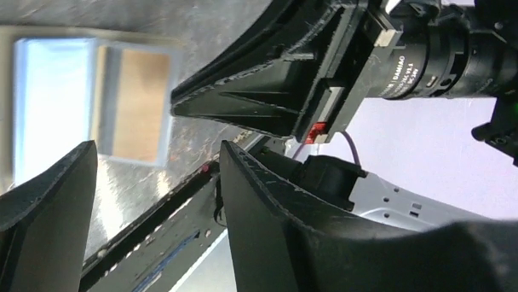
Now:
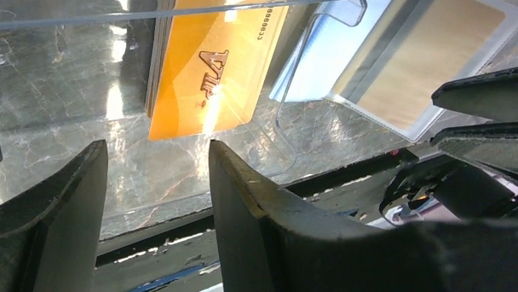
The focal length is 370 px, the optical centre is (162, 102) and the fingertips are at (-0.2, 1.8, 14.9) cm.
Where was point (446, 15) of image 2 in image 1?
[134, 68]
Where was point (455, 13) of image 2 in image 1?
[139, 65]
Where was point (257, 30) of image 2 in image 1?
out of view
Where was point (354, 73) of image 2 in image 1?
[98, 132]
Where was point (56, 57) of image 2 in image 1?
out of view
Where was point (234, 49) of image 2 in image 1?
out of view
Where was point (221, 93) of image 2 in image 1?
out of view
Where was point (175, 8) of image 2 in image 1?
out of view
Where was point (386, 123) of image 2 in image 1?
[139, 161]
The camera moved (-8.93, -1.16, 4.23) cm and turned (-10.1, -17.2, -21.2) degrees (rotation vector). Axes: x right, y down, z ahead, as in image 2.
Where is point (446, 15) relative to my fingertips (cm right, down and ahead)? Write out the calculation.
Match in image 1: (134, 68)
Lens distortion: small
Corrected for the turn = (134, 68) rotated by (10.1, 17.2, 21.2) degrees = (273, 12)
Parallax in x = 273 - 446 = -173 px
Pixels from centre = 273 - 162 = 111 px
Depth = (focal length · move right - pixels from centre · move ahead) / parallax = (370 · (-8.93) - 111 · 4.23) / (-173) = (-3304.1 - 469.53) / (-173) = -3773.63 / (-173) = 21.8 cm
Right of the camera ≈ 16.9 cm
Down from the camera ≈ -5.2 cm
Offset = (right, down, depth) - fingertips = (16.9, -5.2, 21.8) - (-0.2, 1.8, 14.9) = (17.1, -7.0, 6.9) cm
Would closing now pinch that exact spot? no
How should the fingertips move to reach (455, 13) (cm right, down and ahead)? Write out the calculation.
Match in image 1: (139, 65)
Lens distortion: small
Corrected for the turn = (139, 65) rotated by (10.1, 17.2, 21.2) degrees = (280, 11)
Parallax in x = 280 - 455 = -175 px
Pixels from centre = 280 - 162 = 118 px
Depth = (focal length · move right - pixels from centre · move ahead) / parallax = (370 · (-8.93) - 118 · 4.23) / (-175) = (-3304.1 - 499.14) / (-175) = -3803.24 / (-175) = 21.7 cm
Right of the camera ≈ 17.4 cm
Down from the camera ≈ -5.3 cm
Offset = (right, down, depth) - fingertips = (17.4, -5.3, 21.7) - (-0.2, 1.8, 14.9) = (17.6, -7.1, 6.8) cm
Would closing now pinch that exact spot? no
